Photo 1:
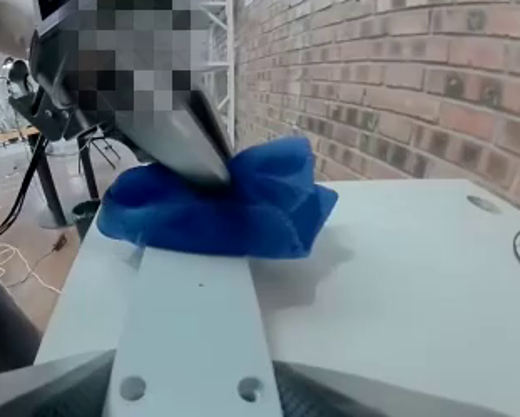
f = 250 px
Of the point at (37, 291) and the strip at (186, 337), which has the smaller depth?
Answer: the strip at (186, 337)
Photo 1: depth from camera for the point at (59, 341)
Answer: Depth: 96 mm.
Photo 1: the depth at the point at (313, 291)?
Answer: About 159 mm from the camera.
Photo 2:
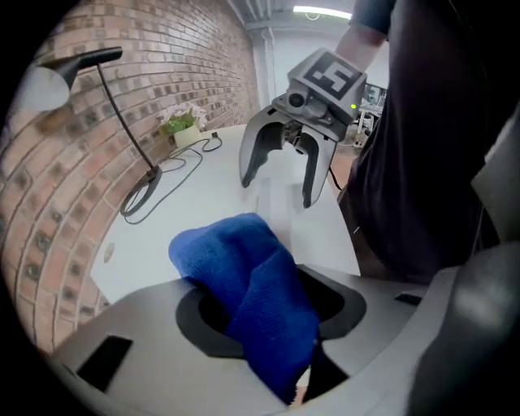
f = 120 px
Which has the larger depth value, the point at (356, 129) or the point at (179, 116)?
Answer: The point at (356, 129), by depth.
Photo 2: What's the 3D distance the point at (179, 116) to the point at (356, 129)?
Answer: roughly 4102 mm
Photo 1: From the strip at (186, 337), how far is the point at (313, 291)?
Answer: Approximately 92 mm.
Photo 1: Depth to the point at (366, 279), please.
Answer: About 177 mm from the camera.
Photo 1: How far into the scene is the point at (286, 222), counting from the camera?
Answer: I'd say 149 mm.
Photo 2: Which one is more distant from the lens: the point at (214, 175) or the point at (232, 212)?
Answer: Looks like the point at (214, 175).
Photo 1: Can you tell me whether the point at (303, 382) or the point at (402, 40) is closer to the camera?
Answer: The point at (303, 382), I think.
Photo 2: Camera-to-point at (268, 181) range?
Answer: The point at (268, 181) sits about 241 mm away.
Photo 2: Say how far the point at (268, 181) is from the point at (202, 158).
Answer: The distance is about 266 mm.
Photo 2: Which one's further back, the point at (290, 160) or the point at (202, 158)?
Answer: Probably the point at (202, 158).
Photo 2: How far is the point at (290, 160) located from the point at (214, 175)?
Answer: Best guess: 190 mm.
